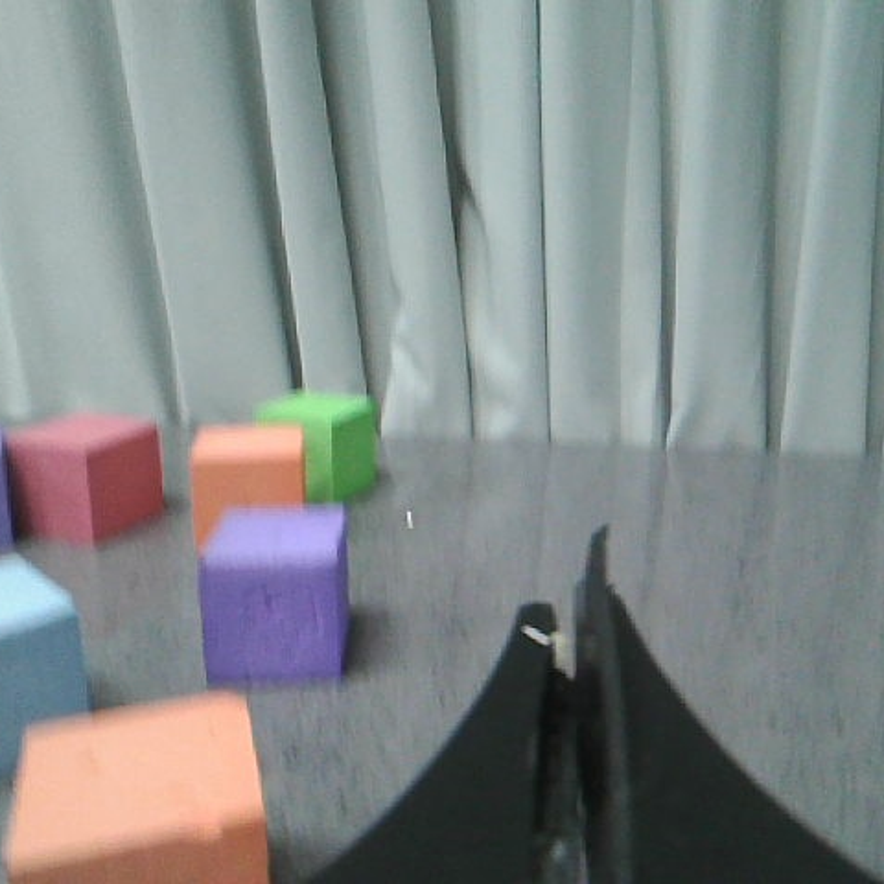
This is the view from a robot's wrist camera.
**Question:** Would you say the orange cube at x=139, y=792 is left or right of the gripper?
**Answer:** left

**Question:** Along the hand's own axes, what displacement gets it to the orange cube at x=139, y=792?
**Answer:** left: 0.118 m, down: 0.113 m and forward: 0.101 m

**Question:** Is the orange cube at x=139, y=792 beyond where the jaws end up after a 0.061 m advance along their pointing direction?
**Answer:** yes

